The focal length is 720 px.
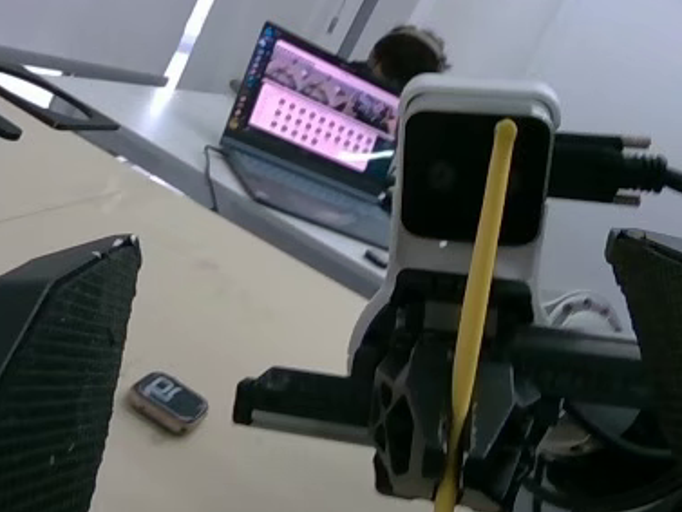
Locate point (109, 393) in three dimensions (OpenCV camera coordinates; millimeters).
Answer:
(-29, 17, 90)

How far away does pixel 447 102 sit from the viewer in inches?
8.26

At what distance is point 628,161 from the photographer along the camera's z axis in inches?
8.46

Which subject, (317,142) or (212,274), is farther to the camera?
(317,142)

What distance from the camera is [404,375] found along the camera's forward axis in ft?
0.592

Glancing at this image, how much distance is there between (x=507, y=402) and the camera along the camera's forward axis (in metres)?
0.163

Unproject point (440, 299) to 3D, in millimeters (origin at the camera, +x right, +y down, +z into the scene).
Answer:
(30, 13, 218)

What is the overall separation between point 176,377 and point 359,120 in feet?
2.946

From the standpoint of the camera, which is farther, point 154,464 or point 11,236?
point 11,236

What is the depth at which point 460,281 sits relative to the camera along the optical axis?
0.726 ft

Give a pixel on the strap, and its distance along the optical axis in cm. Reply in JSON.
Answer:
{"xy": [473, 353], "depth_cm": 15.1}

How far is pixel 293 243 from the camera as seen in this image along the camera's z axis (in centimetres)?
96.8

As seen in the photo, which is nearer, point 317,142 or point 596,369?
point 596,369

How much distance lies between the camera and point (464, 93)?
0.210m

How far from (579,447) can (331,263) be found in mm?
690

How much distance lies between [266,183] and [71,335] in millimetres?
1009

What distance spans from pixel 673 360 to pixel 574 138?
0.463 feet

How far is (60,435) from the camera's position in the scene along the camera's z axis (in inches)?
2.95
